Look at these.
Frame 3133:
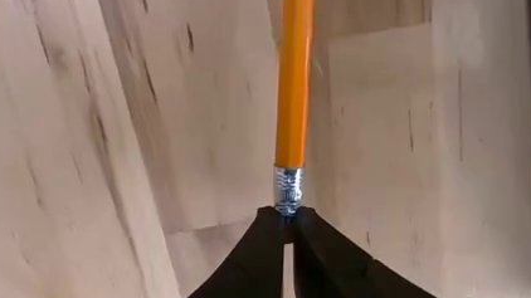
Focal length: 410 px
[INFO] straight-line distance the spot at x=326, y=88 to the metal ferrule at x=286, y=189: 1.3 in.
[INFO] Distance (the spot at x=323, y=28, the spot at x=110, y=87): 2.4 in.
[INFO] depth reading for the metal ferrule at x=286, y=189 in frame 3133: 4.1 in.
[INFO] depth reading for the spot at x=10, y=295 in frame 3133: 5.1 in.
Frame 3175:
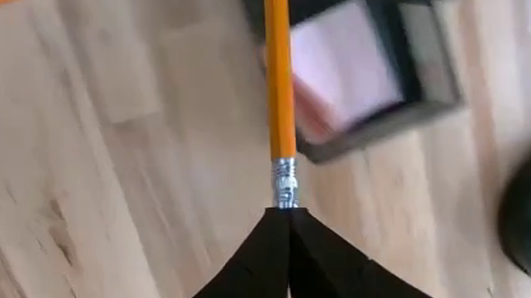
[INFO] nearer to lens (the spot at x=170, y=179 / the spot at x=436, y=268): The spot at x=170, y=179.
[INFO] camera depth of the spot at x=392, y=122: 11.4 in.
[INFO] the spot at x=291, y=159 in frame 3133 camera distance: 4.1 in.
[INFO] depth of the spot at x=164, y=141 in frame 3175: 10.9 in.
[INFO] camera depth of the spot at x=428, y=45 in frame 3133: 4.5 in.
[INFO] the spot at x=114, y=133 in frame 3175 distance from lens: 10.6 in.
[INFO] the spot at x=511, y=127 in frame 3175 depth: 12.8 in.
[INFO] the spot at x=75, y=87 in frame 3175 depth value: 10.2 in.
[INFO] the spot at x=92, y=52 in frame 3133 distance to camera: 4.3 in.
